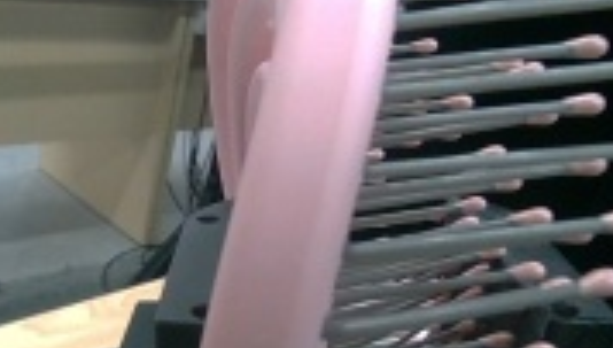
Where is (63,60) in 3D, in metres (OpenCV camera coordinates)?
(-0.539, -0.248, 1.665)

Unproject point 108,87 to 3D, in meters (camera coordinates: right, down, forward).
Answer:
(-0.471, -0.200, 1.781)

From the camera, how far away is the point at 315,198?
0.202 ft

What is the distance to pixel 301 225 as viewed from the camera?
0.062 meters

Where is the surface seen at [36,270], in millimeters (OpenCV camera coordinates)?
(-661, 236, 1783)

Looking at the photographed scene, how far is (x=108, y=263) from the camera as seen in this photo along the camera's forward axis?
1876 millimetres

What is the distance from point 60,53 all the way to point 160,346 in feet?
5.508

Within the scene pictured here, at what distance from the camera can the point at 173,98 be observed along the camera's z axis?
1.883 meters

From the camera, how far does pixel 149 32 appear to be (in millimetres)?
1794

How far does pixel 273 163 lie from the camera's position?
62mm

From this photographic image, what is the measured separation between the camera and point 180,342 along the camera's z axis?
8.3 centimetres

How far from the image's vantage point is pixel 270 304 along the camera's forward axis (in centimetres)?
6.2

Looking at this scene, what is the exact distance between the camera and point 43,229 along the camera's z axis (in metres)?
1.958
